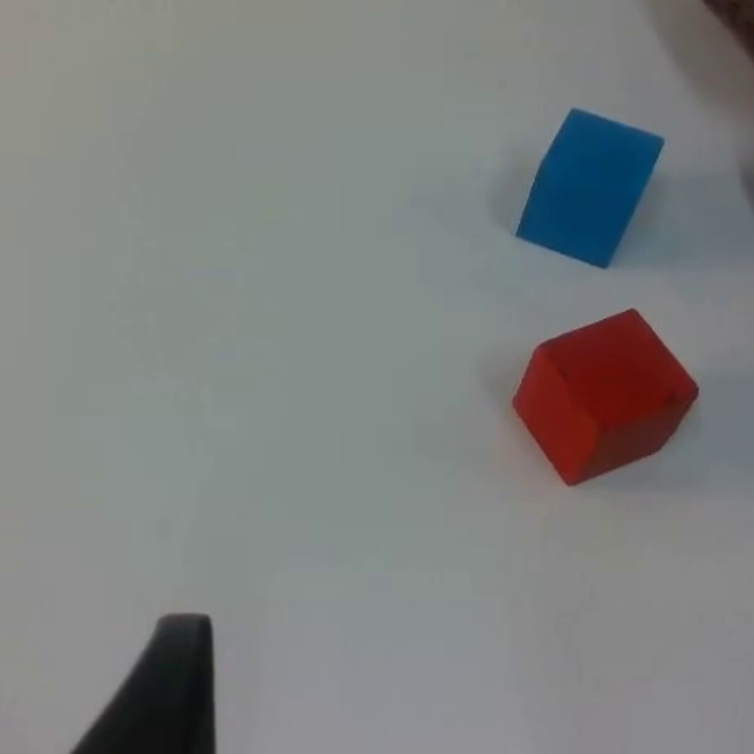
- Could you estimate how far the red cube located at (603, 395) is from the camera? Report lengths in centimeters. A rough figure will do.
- 41 cm
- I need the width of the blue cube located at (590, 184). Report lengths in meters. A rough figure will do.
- 0.05 m
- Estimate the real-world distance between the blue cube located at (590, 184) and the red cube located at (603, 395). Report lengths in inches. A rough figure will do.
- 5 in
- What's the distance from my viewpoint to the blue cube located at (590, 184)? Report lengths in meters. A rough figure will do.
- 0.48 m
